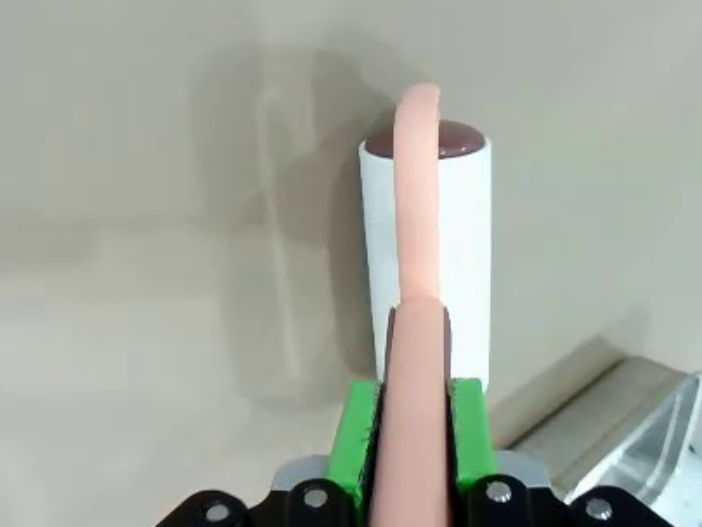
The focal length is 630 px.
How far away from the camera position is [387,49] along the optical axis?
0.696ft

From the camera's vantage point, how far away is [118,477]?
7.93 inches

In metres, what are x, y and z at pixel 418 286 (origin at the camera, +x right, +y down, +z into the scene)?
(0.019, 0.006, 0.172)

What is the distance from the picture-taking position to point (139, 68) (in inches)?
6.49

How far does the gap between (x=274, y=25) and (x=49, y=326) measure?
11.4 centimetres

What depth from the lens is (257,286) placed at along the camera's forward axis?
8.39 inches

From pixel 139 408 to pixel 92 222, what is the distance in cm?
6.6

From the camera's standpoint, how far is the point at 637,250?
1.227ft

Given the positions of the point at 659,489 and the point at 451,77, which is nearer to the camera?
the point at 451,77

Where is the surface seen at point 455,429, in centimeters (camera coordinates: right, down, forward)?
(2.2, 3.5, 12.9)

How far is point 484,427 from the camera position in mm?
127

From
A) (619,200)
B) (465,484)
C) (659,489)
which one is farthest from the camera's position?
(659,489)

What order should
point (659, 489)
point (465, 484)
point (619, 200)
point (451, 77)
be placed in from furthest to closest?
point (659, 489) > point (619, 200) > point (451, 77) > point (465, 484)

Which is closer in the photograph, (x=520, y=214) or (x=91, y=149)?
(x=91, y=149)

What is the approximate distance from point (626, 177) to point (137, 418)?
28.7 cm

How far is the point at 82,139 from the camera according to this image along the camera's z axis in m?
0.16

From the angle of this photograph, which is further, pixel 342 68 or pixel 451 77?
pixel 451 77

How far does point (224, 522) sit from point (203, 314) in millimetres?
110

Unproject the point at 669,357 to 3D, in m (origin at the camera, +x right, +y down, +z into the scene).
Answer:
(0.266, 0.081, 0.477)

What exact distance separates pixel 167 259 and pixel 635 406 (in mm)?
297

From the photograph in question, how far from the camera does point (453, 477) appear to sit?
0.12m

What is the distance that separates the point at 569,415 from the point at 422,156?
26.0cm

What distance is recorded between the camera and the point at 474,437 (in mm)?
124
